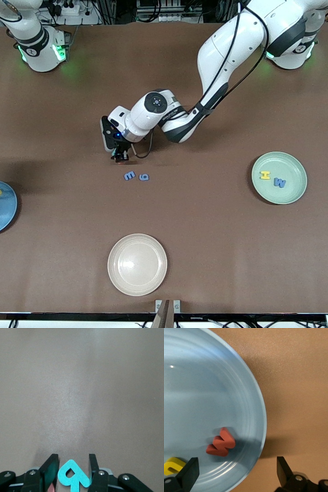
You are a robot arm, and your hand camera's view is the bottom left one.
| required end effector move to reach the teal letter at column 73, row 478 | 0.1 inches to the right, 0.2 inches down, 0.7 inches back |
